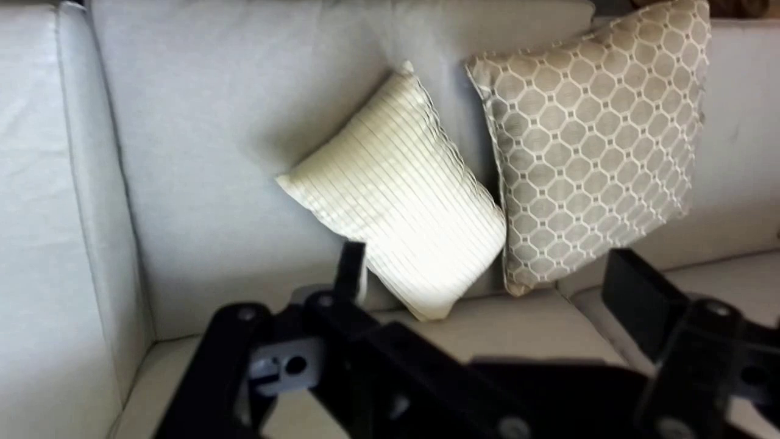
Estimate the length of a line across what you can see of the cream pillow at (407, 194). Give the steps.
Real size ≈ 36.7 cm
Endpoints: (345, 125), (480, 276)
Apparent size = √((480 − 345)² + (276 − 125)²) = 203 px
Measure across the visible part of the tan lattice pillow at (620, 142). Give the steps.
Real size ≈ 40.1 cm
Endpoints: (497, 165), (701, 128)
Apparent size = √((701 − 497)² + (165 − 128)²) = 207 px
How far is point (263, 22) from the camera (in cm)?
70.6
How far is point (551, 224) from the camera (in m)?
0.817
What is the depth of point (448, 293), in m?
0.821
